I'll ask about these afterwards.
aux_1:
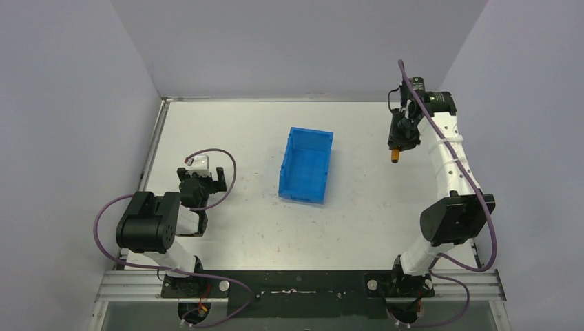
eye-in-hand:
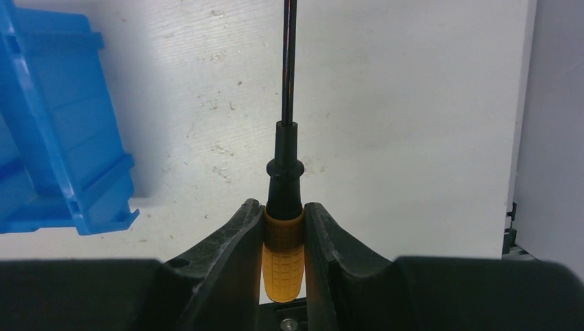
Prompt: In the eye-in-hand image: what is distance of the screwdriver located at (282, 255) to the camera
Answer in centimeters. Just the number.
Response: 13.2

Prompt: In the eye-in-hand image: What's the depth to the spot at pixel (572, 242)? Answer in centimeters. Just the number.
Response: 35.6

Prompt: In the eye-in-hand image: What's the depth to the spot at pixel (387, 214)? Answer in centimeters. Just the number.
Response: 40.8

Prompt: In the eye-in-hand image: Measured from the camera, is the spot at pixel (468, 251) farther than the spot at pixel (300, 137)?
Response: Yes

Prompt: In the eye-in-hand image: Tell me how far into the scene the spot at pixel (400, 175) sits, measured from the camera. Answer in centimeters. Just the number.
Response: 38.3

